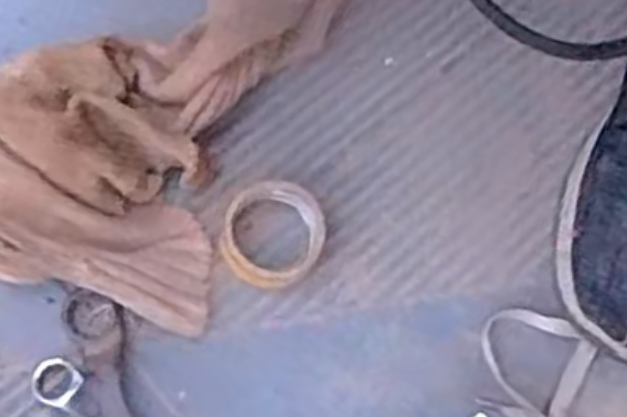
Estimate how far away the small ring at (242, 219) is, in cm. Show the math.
Endpoints: (270, 179), (270, 291)
Real size ≈ 5.5 cm
Size in the image = 291 - 179 = 112 px
Focal length ≈ 930 px
Distance from the camera = focal length × real size / size in the image = 930 × 5.5 / 112 = 45.7 cm
